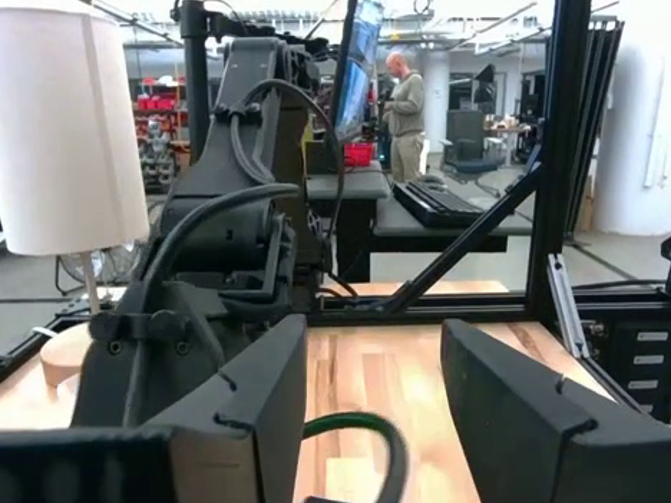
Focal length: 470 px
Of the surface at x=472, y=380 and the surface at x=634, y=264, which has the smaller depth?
the surface at x=472, y=380
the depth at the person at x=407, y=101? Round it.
131 inches
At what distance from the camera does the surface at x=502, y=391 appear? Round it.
3 inches
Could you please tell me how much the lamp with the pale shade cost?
I'm sorry, but the photo can't tell me the lamp's price.
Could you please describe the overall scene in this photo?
The photo shows a workshop or lab-like space, seen from just behind a pair of dark gripper fingers over a light wooden tabletop. A black robot arm with cables stands on the left near a lamp with a pale shade, and a black frame surrounds the table. In the background there are a keyboard on a dark desk, an office chair, shelves and a standing person.
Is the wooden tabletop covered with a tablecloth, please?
No, it's bare.
